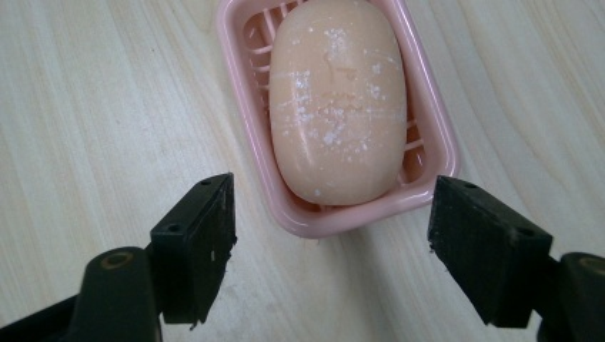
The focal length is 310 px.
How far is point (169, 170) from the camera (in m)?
0.17
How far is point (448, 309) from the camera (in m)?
0.16
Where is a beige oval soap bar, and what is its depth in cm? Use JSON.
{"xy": [337, 81], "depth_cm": 12.4}
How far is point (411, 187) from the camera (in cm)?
13.2
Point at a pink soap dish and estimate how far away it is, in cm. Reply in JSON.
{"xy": [248, 17], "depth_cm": 14.5}
